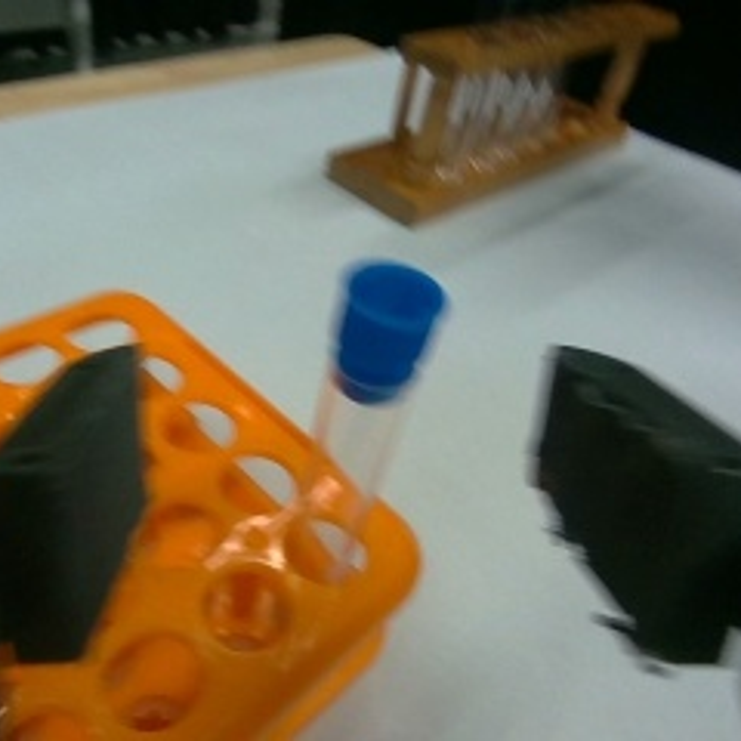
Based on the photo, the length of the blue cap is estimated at 22 millimeters.
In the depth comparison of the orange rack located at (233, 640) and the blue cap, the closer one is the blue cap.
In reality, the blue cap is 13 millimeters wide.
